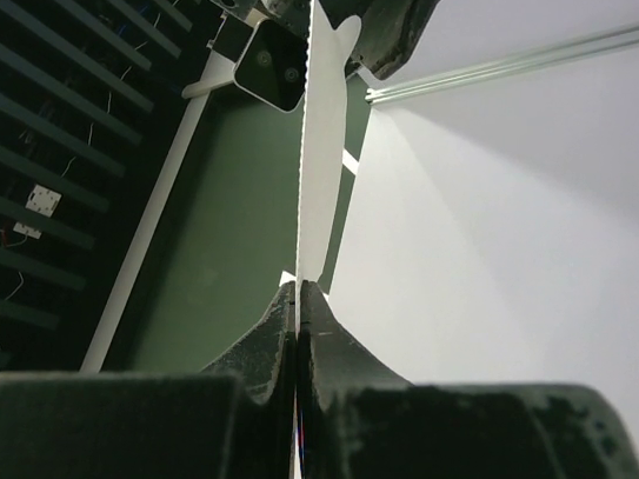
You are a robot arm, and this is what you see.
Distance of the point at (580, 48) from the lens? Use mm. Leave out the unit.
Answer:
813
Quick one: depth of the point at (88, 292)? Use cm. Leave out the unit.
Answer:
296.8
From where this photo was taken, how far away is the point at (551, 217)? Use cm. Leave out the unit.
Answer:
75.1
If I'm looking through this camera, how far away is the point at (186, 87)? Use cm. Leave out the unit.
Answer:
325.8
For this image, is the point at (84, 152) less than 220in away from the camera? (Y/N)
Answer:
Y
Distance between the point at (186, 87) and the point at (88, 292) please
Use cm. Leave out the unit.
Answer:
156.7
